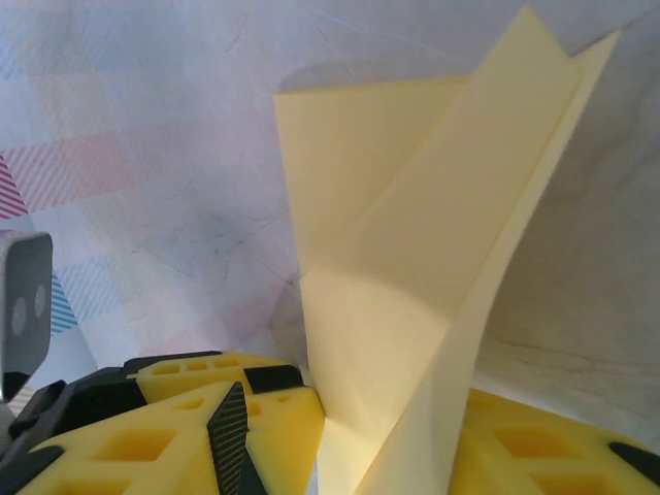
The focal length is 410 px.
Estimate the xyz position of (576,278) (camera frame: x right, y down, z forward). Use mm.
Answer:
(49, 6, 78)

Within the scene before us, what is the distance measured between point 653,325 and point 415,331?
2.05 inches

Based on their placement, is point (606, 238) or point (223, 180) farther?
point (223, 180)

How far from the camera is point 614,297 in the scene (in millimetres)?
75

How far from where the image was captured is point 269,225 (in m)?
0.144

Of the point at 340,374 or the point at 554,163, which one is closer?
the point at 554,163

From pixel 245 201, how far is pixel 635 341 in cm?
12.0

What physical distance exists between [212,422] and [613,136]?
0.274 feet

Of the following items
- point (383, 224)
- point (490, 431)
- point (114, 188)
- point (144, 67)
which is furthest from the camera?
point (114, 188)

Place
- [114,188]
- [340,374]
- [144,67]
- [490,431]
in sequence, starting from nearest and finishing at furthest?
[490,431], [340,374], [144,67], [114,188]

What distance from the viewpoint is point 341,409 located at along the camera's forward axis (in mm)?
148

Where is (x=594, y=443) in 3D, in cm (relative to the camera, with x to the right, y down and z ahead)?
(4.3, 3.1, 6.4)

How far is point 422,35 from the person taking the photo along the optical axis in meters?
0.082

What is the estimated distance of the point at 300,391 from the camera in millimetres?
144

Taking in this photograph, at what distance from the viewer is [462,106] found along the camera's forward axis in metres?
0.081

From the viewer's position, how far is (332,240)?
0.123 meters

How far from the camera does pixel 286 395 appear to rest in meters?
0.140

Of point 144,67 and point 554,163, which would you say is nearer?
point 554,163

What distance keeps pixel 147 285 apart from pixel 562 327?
0.249 meters

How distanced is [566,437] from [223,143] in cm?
13.0

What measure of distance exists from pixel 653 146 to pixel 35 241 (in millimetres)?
159

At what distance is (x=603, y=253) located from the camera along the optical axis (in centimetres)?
7.3

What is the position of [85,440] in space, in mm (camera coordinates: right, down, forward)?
(-40, 32, 67)
